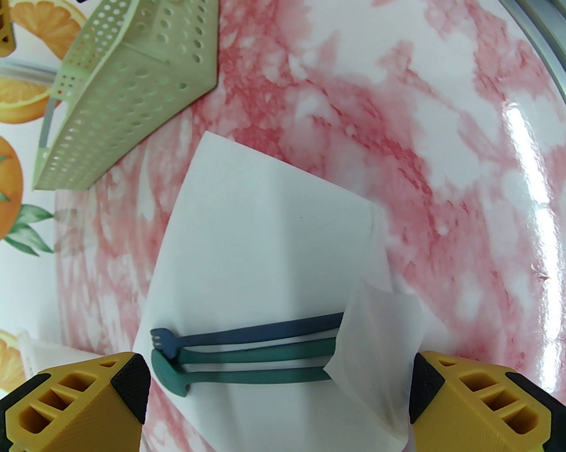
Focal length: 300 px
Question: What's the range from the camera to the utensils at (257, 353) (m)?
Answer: 0.147 meters

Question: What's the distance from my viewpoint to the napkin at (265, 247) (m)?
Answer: 0.152 meters

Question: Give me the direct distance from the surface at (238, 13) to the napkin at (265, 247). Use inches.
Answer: 7.2 inches

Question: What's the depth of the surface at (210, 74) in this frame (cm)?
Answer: 17.7 centimeters

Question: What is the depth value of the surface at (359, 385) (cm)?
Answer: 10.8 centimeters

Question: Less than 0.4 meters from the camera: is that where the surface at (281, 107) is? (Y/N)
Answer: Y

